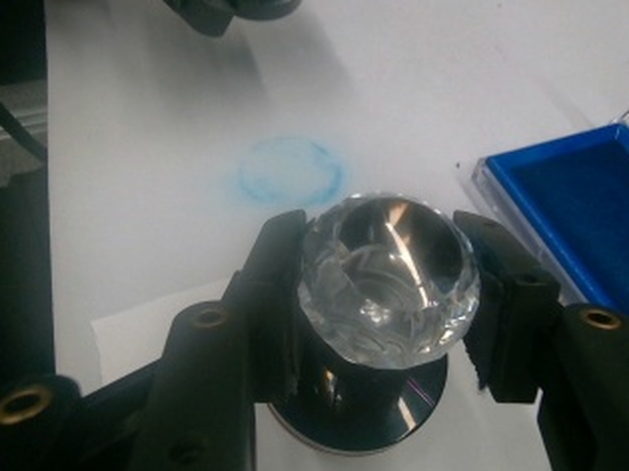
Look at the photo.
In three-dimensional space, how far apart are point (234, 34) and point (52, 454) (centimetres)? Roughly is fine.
26
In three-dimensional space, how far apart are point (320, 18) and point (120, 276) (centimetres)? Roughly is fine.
21
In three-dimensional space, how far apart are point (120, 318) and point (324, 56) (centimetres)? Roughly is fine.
18
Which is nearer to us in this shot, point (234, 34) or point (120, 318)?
point (120, 318)
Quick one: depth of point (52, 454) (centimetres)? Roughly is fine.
5
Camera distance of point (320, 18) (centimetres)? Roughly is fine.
28
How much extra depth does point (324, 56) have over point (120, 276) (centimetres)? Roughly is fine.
8
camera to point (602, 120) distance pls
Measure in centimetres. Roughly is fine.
23
